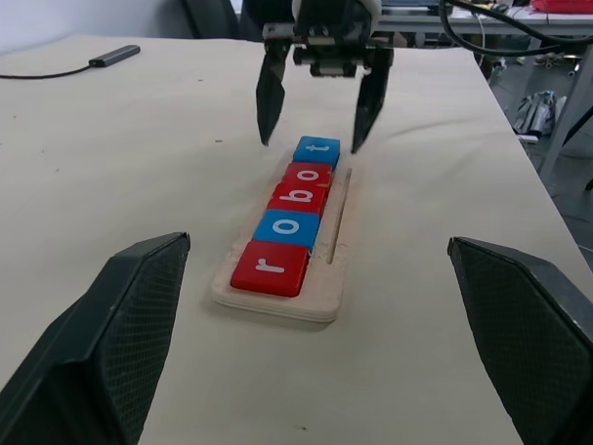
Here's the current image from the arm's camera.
**Question:** What's the range from the camera to the point at (209, 199), in cm? Leave out the unit.
**Answer:** 28.9

**Question:** At what distance from the camera does the point at (90, 310) appear, in cm? Leave out the unit.
**Answer:** 6.2

**Question:** Give a pixel on a wooden tray, and its distance along the optical axis in cm. Don't guess: give "none" if it isn't shown.
**Answer:** (337, 272), 21.4 centimetres

